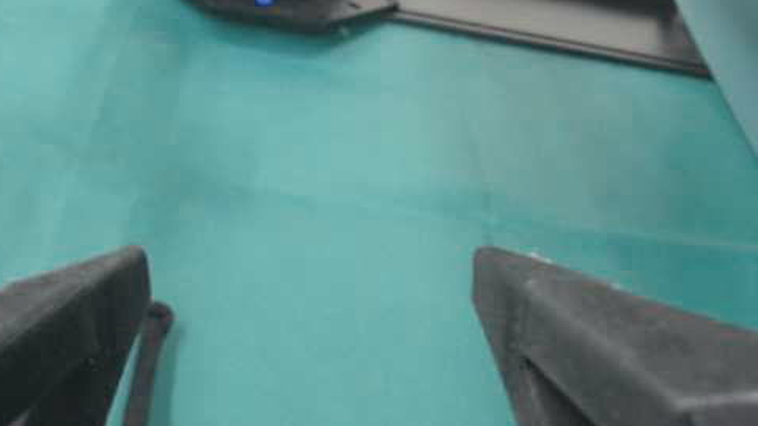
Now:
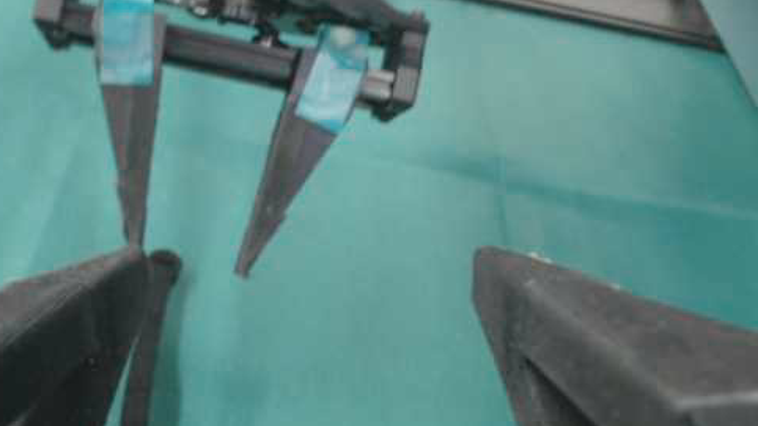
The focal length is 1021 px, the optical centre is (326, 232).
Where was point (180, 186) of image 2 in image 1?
[171, 234]
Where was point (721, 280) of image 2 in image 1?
[711, 314]
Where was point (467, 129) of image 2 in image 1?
[457, 167]
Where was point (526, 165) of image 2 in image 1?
[515, 202]
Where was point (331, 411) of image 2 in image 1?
out of view
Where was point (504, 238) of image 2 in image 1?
hidden
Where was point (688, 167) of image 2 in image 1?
[677, 198]
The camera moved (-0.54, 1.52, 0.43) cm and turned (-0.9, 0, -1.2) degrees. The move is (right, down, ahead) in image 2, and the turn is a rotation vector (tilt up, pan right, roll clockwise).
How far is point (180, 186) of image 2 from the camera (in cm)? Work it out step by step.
Match in image 1: (171, 234)
Lens distortion: small
Corrected for the turn = (171, 234) rotated by (0.9, 0, 1.2) degrees = (171, 215)
Parallax in y = 215 − 186 = 29 px
Pixels from centre = 215 − 232 = -17 px
Depth = (focal length × move down − pixels from centre × move ahead) / parallax = (1021 × 1.52 − (-17) × 0.43) / 29 = (1551.92 − (-7.31)) / 29 = 1559.23 / 29 = 53.8 cm
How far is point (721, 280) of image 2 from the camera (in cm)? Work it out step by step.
Match in image 1: (711, 314)
Lens distortion: small
Corrected for the turn = (711, 314) rotated by (0.9, 0, 1.2) degrees = (709, 306)
Parallax in y = 306 − 280 = 26 px
Pixels from centre = 306 − 232 = 74 px
Depth = (focal length × move down − pixels from centre × move ahead) / parallax = (1021 × 1.52 − 74 × 0.43) / 26 = (1551.92 − 31.82) / 26 = 1520.1 / 26 = 58.5 cm
